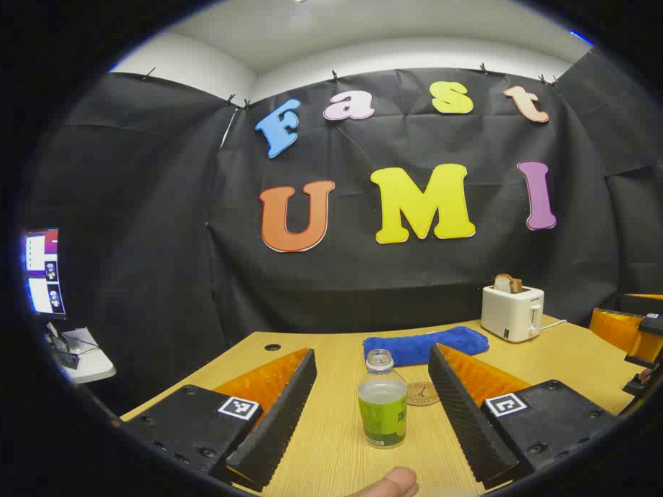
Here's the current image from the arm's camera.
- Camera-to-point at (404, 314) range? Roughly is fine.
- 672 mm
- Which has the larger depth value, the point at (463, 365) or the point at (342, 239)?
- The point at (342, 239)
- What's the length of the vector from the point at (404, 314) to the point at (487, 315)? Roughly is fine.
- 269 mm
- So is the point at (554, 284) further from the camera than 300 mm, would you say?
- Yep
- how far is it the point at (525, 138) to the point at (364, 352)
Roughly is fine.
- 1045 mm
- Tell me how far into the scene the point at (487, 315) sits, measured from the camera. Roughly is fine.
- 546 mm
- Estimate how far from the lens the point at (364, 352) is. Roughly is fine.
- 525 mm
